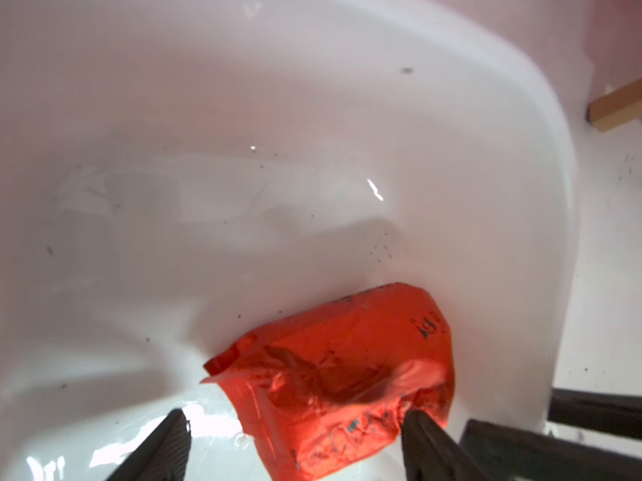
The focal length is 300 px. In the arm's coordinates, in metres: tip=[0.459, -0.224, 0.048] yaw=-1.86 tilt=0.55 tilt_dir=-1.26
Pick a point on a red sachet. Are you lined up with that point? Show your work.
Red sachet: pixel (325, 376)
Spot straight below the gripper: (294, 428)
Offset right in the picture ≈ 0.010 m
Offset up in the picture ≈ 0.016 m
Picture right, in the arm's axes = (cos(yaw), sin(yaw)) = (cos(-1.86), sin(-1.86)) = (-0.285, -0.958)
Picture up, in the arm's axes = (-sin(yaw), cos(yaw)) = (0.958, -0.285)
Move = offset right × picture right + offset up × picture up = 0.010 × (-0.285, -0.958) + 0.016 × (0.958, -0.285) = (0.012, -0.014) m
Target = tip + move = (0.459, -0.224) + (0.012, -0.014) = (0.471, -0.238) m
Distance to move = √(0.012² + (-0.014)²) = 0.018 m
Lined up (within 0.02 m)? 0.018 < 0.02, so yes
